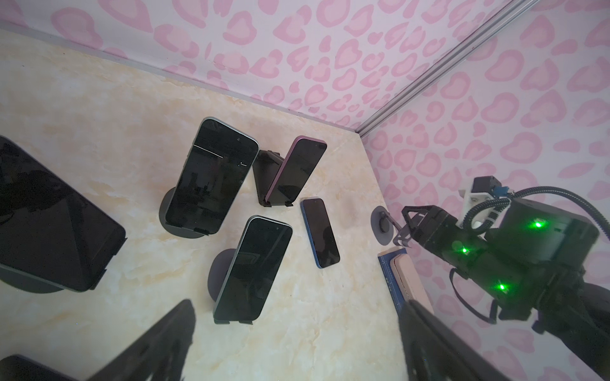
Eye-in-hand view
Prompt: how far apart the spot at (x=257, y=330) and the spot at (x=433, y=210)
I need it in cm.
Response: 34.5 centimetres

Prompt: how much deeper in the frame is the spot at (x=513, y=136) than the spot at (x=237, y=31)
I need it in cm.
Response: 12.0 centimetres

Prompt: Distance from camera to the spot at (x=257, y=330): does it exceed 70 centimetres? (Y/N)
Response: N

